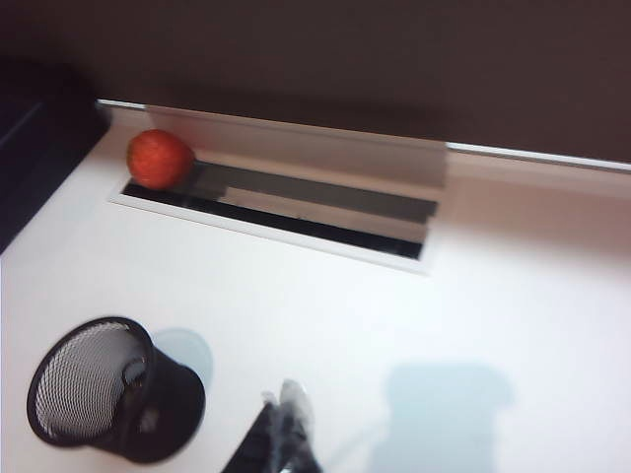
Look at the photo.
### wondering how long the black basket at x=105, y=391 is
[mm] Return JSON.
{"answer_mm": 127}

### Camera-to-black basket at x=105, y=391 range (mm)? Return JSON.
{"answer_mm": 364}

